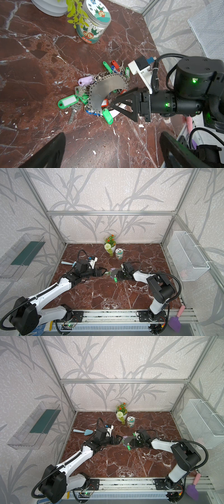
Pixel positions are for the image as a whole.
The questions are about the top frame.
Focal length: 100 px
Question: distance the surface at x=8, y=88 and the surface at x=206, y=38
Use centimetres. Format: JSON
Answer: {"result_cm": 79.2}

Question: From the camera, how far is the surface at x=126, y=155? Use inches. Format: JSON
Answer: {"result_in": 11.2}

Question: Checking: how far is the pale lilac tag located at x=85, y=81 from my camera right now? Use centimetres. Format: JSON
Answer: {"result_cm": 27.2}

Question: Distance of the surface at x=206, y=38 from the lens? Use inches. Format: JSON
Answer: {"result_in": 19.5}

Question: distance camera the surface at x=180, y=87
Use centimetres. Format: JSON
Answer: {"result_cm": 19.2}

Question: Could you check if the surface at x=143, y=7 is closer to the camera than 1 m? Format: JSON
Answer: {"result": true}

